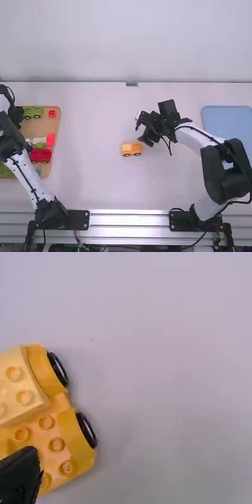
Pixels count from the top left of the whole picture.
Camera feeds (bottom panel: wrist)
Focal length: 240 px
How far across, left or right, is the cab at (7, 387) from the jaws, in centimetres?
left by 9
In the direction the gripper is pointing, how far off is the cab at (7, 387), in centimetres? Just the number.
5
